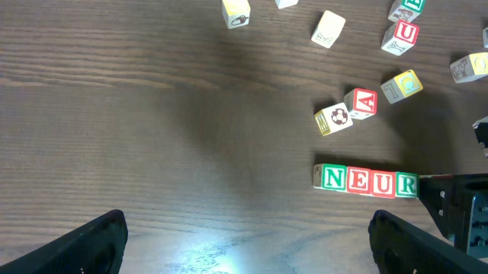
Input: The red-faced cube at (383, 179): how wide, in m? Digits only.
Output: 0.029
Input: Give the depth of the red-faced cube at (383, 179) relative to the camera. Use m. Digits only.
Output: 0.291
